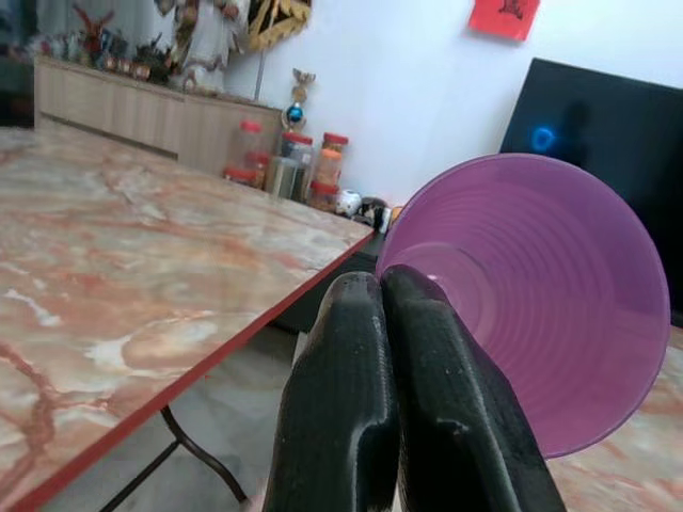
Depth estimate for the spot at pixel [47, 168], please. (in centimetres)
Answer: 83.0cm
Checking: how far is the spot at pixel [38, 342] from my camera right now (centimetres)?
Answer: 36.0cm
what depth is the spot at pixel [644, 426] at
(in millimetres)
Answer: 451mm
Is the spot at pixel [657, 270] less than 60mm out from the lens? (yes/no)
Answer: No
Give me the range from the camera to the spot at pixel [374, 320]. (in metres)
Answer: 0.070m
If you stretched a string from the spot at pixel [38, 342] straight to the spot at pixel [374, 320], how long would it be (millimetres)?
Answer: 393mm
